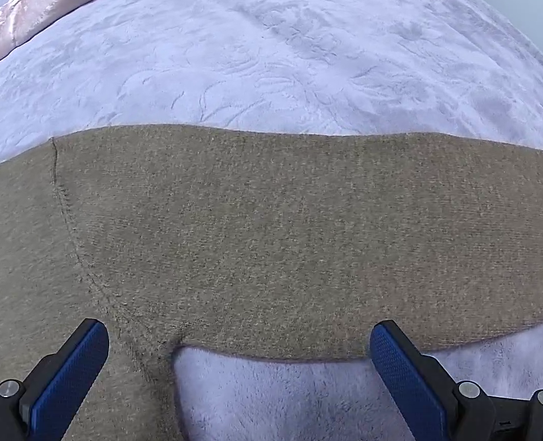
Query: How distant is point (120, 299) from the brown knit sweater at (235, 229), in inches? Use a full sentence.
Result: In the real scene, the brown knit sweater at (235, 229) and point (120, 299) are separated by 2.9 inches, point to point.
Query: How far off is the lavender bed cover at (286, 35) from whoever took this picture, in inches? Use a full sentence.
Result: The depth of the lavender bed cover at (286, 35) is 9.8 inches.
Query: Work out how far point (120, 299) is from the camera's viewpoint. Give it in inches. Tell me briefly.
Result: In camera coordinates, point (120, 299) has a depth of 6.1 inches.
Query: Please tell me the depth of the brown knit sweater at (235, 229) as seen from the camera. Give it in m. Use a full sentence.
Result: Relative to the camera, the brown knit sweater at (235, 229) sits at a depth of 0.170 meters.
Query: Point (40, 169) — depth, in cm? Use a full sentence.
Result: Relative to the camera, point (40, 169) sits at a depth of 19.6 centimeters.
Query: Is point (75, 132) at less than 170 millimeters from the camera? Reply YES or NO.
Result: NO
